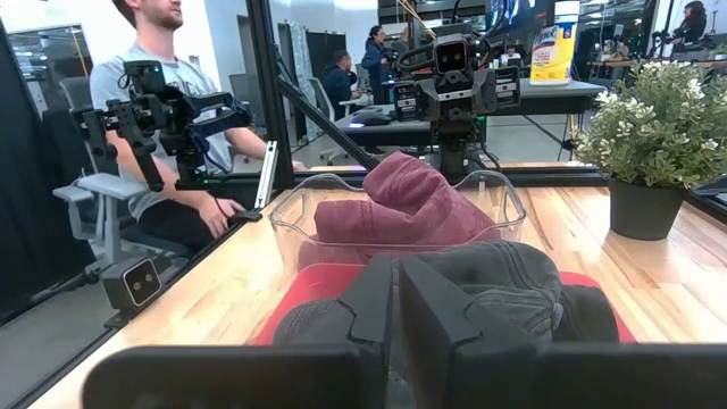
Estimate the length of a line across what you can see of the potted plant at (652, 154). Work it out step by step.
True span ≈ 22.1 cm
Edge pixels: (652, 63), (652, 239)
Apparent span = 239 - 63 = 176 px
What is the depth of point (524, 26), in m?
0.977
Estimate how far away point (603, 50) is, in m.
3.742
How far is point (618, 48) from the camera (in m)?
3.674
